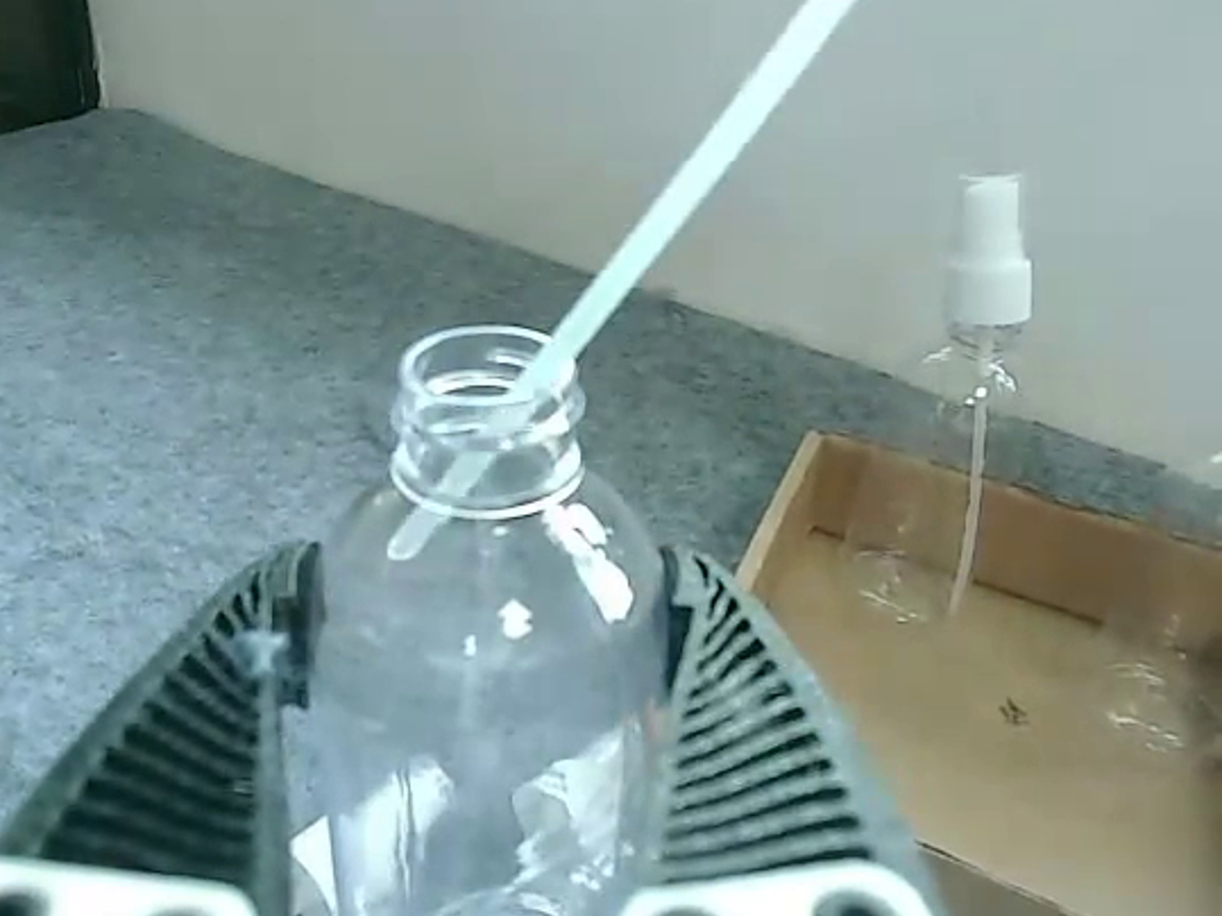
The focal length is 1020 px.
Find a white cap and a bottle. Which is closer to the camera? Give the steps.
White cap: pixel (987, 266), depth ≈ 28.3 cm
Bottle: pixel (488, 663), depth ≈ 10.7 cm
Compare the depths: 10.7 < 28.3
Answer: bottle
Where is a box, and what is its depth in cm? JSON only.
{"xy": [1044, 815], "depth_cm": 27.8}
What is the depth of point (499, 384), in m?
0.102
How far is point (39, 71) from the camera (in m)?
0.709
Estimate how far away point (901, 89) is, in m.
0.437
